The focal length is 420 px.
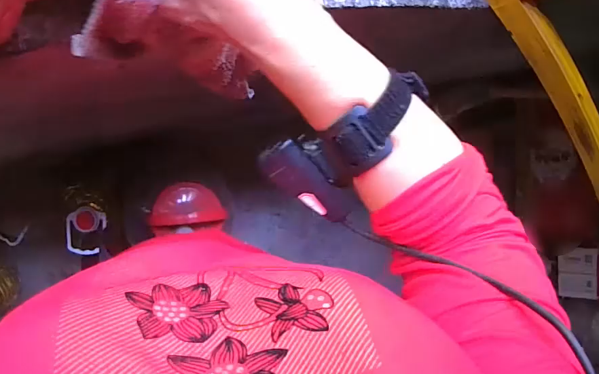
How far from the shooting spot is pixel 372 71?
248 millimetres

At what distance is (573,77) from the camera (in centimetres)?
42.9

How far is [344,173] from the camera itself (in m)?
0.266

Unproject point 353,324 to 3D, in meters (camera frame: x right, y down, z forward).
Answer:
(0.025, 0.061, 0.179)

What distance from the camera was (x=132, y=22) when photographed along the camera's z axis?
0.791ft

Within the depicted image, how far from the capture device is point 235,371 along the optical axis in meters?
0.169

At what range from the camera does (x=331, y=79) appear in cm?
24.0

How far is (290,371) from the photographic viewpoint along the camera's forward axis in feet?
0.545

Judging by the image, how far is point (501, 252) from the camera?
23.5 cm

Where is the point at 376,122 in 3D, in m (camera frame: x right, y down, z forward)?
(0.047, -0.038, 0.245)

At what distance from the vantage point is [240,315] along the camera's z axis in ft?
0.641

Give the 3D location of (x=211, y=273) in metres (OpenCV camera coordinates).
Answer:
(-0.049, 0.049, 0.228)
